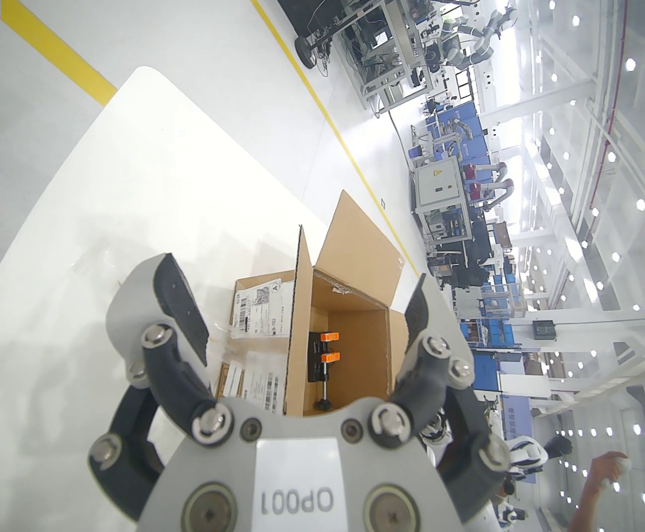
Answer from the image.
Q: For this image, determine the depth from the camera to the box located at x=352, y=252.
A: 39.2 centimeters
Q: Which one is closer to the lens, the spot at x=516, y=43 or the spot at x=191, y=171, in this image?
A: The spot at x=191, y=171
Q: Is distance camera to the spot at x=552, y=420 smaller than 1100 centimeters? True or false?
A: True
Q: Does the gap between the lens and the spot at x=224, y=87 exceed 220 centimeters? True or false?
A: False
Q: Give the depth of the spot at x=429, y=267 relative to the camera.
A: 469.9 centimeters
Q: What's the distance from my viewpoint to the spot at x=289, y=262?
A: 54.2 centimeters
